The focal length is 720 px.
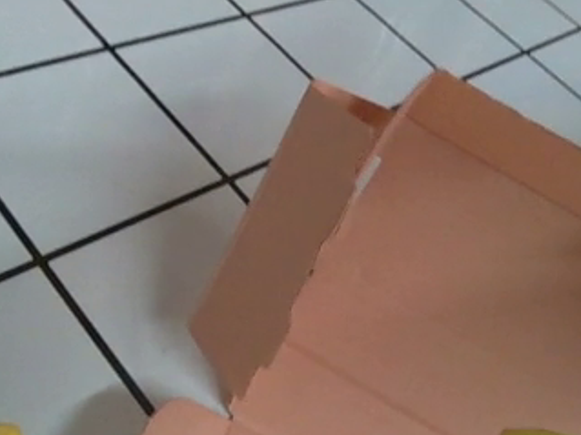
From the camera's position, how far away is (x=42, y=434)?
233 millimetres

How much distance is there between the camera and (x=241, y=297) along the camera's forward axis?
0.254m

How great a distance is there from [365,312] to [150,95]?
163mm

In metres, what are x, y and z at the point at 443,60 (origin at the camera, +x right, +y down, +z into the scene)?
(0.101, -0.105, 0.484)

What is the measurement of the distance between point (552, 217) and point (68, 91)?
0.222 m

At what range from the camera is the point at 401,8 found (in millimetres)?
511

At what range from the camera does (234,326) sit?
0.848ft

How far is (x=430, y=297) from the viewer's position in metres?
0.267

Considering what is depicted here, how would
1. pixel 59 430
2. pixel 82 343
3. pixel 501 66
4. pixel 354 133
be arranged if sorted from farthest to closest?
pixel 501 66 → pixel 82 343 → pixel 59 430 → pixel 354 133

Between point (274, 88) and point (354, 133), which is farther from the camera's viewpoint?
point (274, 88)

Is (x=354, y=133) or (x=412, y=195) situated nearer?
(x=354, y=133)

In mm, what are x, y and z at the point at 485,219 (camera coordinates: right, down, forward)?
(68, 0, 258)

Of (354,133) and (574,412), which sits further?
(574,412)

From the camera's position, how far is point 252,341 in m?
0.252

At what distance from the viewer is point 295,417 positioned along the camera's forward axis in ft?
0.876

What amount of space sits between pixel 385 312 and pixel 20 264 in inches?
5.45

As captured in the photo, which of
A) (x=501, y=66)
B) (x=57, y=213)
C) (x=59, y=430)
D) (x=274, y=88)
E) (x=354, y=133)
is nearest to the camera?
(x=354, y=133)

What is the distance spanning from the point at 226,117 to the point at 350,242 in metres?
0.131

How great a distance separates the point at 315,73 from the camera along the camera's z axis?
16.59 inches

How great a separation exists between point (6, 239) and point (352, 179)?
0.143 m

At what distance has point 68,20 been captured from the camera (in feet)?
1.214

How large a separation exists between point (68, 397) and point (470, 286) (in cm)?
14.7

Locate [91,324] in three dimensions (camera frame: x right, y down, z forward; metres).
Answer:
(-0.074, 0.040, 0.265)
